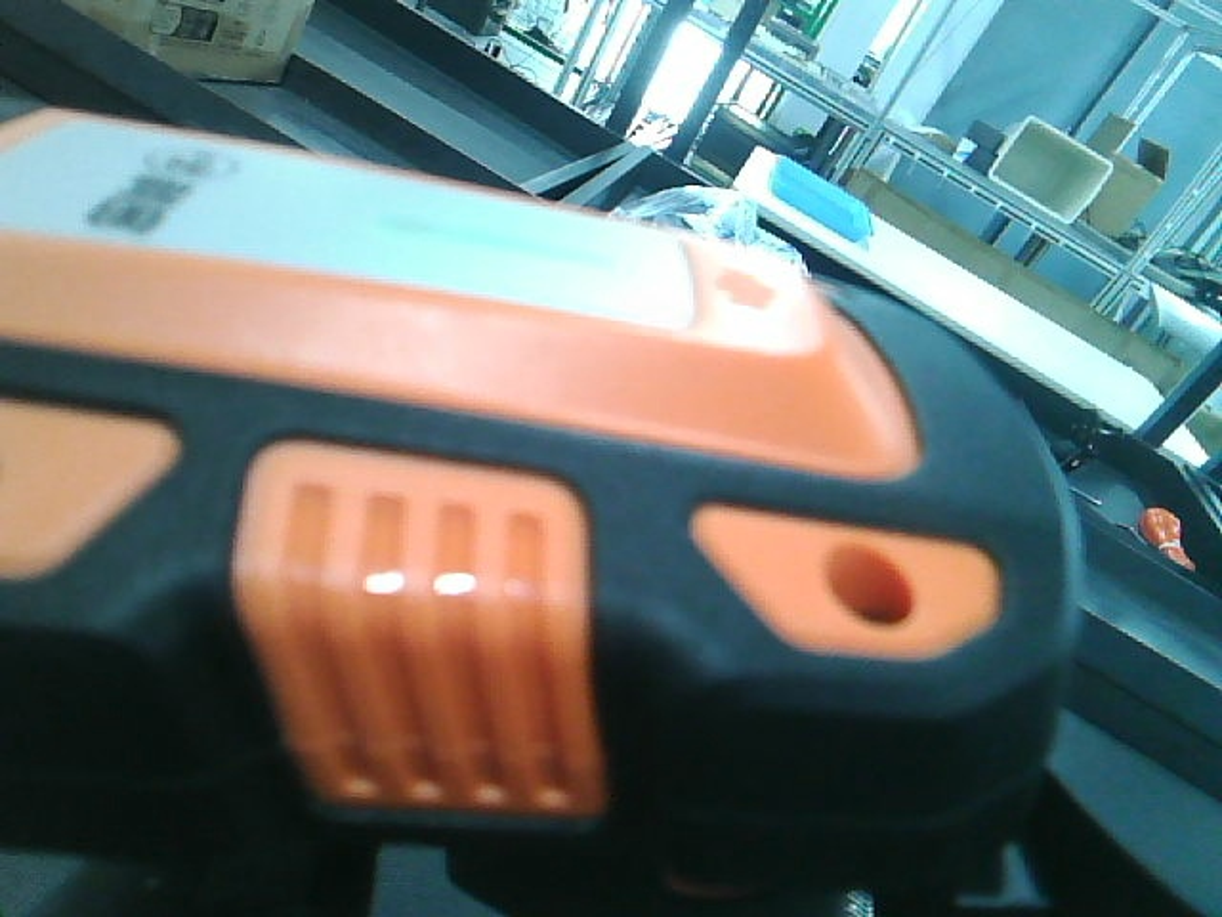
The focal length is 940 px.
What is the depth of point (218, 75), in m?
0.852
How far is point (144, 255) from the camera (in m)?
0.067
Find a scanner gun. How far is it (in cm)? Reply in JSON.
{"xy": [537, 516], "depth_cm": 5.7}
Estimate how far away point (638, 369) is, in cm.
6.7
